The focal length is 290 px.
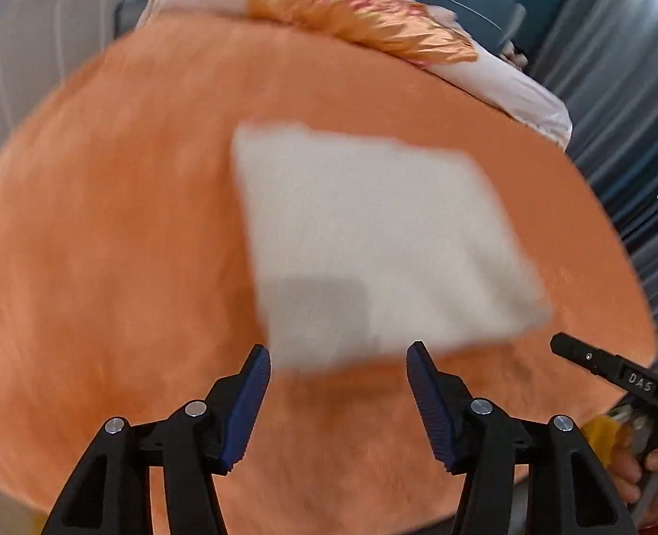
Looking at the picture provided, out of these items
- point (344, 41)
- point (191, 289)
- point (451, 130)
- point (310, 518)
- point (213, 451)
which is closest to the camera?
point (213, 451)

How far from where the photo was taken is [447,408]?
0.075m

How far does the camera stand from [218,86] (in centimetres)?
38.4

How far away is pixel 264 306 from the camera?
0.226 meters

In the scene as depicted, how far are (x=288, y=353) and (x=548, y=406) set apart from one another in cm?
34.5

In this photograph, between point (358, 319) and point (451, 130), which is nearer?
point (358, 319)

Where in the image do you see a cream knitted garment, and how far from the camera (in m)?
[376, 243], 0.297 m

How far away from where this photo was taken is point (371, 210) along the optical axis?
318 mm

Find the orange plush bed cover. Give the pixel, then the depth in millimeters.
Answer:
(100,243), 198 millimeters

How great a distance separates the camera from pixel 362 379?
21.2 cm

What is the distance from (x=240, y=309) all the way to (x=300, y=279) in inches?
2.35

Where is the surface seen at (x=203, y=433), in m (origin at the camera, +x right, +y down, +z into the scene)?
(-0.036, 0.046, 0.067)

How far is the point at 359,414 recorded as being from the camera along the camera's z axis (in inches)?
7.67

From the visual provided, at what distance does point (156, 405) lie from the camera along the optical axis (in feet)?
0.511

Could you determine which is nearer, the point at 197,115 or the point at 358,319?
the point at 358,319

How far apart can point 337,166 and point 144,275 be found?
0.245 metres

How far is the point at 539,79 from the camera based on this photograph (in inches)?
50.86

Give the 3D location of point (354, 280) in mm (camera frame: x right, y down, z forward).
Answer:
(23, 12, 266)

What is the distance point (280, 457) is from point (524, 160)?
2.677 feet
